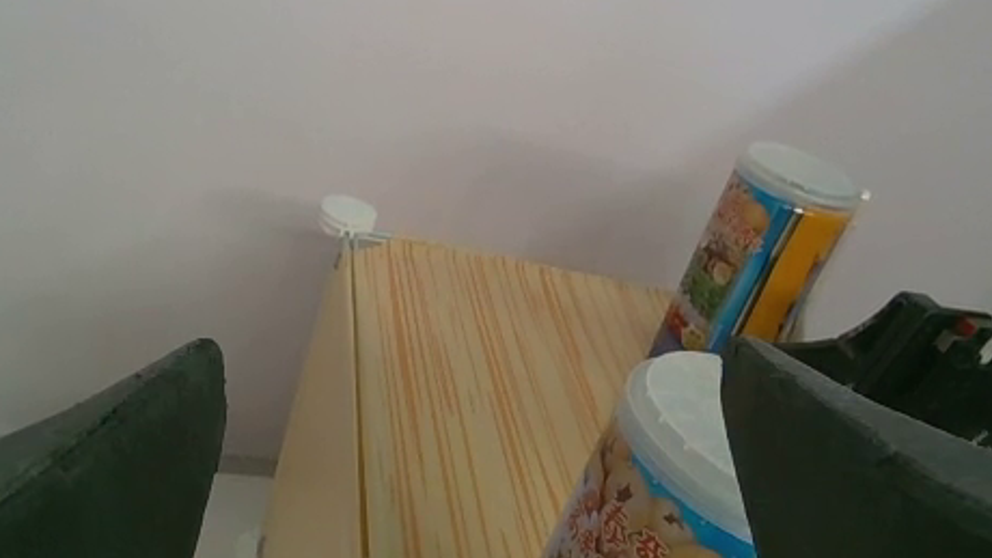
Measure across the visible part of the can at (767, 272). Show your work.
Real span ≈ 6.3 cm
Opposite edges: (702, 240), (806, 291)
Span in the image = √((806 - 702)² + (291 - 240)²) = 116 px
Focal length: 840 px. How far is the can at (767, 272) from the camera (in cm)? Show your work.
Depth = focal length × real span / span in the image = 840 × 6.3 / 116 = 45.6 cm
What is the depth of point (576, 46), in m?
0.624
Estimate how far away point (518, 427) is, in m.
0.418
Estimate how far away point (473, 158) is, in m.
0.656
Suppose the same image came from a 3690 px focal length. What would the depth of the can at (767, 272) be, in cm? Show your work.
Depth = focal length × real span / span in the image = 3690 × 6.3 / 116 = 200.4 cm
